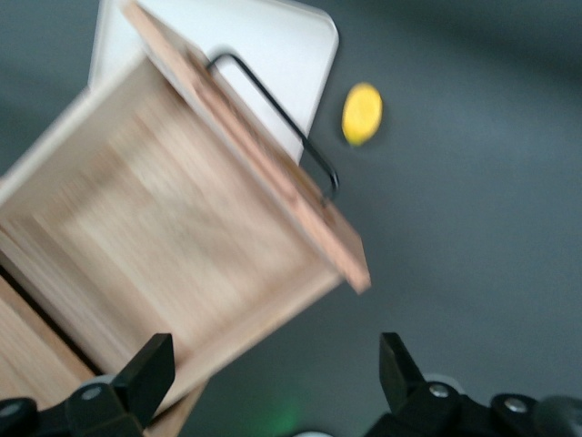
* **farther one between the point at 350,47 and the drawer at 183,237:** The point at 350,47.
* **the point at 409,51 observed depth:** 0.526m.
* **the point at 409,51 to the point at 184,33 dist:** 0.358m.
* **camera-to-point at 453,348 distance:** 0.628m.
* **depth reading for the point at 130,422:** 0.078m.
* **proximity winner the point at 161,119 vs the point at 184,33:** The point at 161,119.
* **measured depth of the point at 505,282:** 0.590m.
